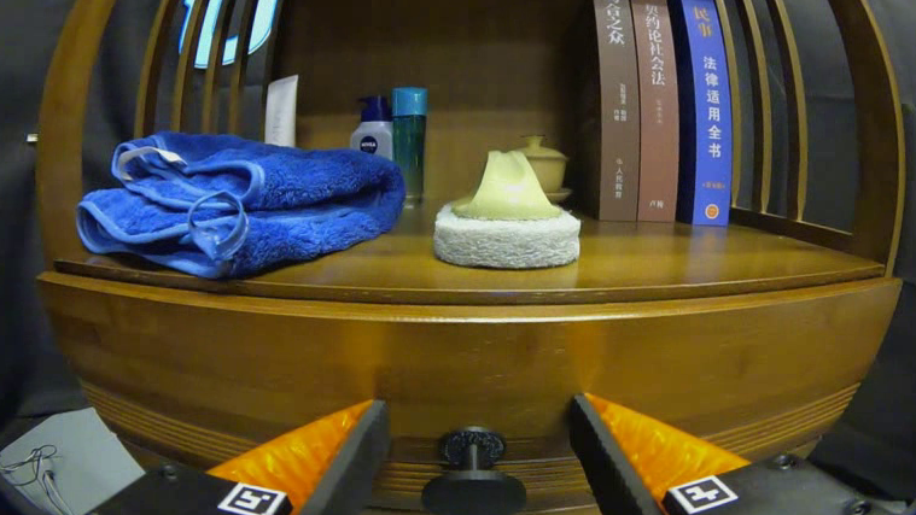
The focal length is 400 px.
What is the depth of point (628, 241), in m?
0.235
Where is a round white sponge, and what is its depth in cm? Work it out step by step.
Pixel: (476, 243)
Edge pixels: (433, 233), (578, 242)
Span in the image = sqrt((578 - 433)**2 + (242 - 233)**2) = 145 px
Physical span ~ 6.7 cm
Depth = focal length * physical span / span in the image = 400 * 6.7 / 145 = 18.5 cm
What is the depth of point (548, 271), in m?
0.166
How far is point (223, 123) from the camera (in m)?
0.353
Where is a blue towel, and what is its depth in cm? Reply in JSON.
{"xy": [283, 221], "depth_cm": 16.9}
